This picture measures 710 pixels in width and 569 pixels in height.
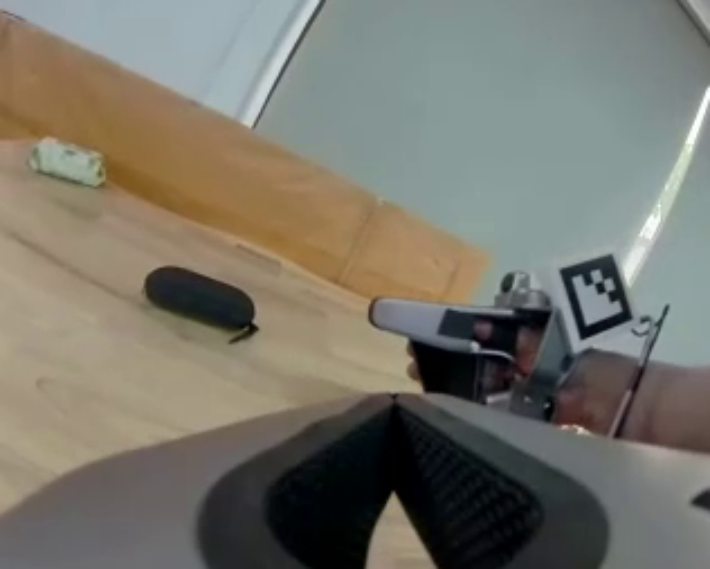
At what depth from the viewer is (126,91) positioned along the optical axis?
66.6cm

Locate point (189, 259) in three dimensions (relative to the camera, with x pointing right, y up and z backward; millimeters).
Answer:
(-321, 41, -632)

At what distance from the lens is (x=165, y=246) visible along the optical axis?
0.621m

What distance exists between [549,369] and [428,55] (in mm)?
1051

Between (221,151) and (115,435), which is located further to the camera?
(221,151)

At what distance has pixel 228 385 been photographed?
1.348 feet

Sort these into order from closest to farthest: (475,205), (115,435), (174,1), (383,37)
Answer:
(115,435), (174,1), (383,37), (475,205)

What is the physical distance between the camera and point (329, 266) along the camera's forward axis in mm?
916

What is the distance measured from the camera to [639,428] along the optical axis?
17.5cm

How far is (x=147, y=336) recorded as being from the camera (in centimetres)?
40.2

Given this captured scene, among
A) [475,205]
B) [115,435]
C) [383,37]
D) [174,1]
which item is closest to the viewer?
[115,435]

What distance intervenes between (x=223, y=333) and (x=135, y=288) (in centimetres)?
14.7

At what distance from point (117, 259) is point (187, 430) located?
329 millimetres

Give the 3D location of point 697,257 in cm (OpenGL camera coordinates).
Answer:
(186.5, 7.3, -134.0)

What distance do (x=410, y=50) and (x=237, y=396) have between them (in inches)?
40.87

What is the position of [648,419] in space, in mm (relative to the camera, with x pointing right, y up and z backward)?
(185, -96, -172)

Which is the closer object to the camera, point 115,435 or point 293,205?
point 115,435

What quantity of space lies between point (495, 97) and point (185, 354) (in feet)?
3.718

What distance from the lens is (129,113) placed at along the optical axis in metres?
0.685

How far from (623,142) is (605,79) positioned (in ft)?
0.904

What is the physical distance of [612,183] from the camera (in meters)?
1.129

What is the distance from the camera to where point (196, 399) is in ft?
1.196

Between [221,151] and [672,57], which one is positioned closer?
[221,151]
